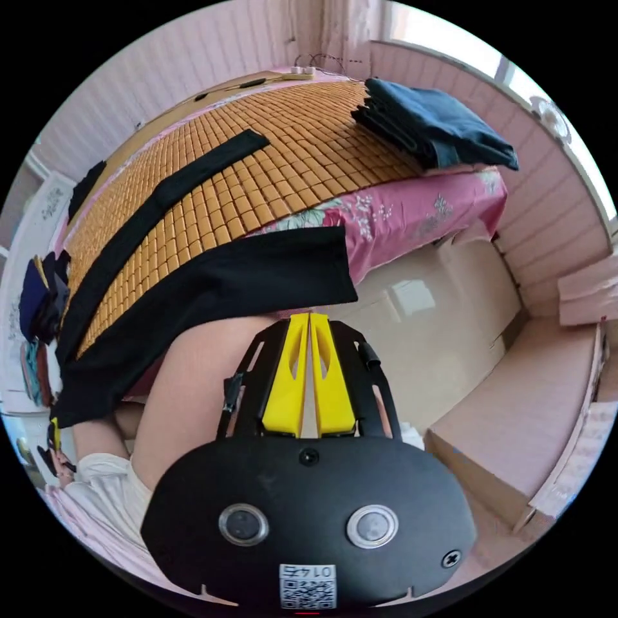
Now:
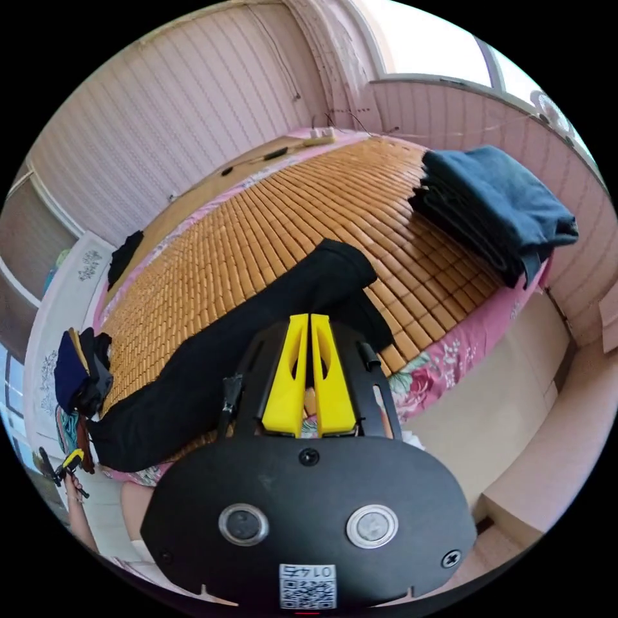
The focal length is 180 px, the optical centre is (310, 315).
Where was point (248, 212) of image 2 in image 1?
[213, 122]
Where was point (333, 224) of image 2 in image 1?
[284, 126]
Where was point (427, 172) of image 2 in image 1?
[369, 93]
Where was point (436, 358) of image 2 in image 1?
[348, 204]
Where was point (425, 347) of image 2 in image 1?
[338, 194]
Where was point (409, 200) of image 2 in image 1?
[352, 114]
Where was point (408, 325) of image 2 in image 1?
[326, 180]
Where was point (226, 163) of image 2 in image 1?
[202, 91]
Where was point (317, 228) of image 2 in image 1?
[270, 128]
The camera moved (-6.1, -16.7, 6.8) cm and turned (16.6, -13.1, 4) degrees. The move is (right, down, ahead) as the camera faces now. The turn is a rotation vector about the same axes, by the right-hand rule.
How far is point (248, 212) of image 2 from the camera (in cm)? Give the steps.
Match in image 1: (213, 122)
Lens distortion: too large to triangulate
Depth ≈ 52.4 cm
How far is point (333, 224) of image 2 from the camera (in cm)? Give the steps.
Match in image 1: (284, 126)
Lens distortion: too large to triangulate
Depth ≈ 37.0 cm
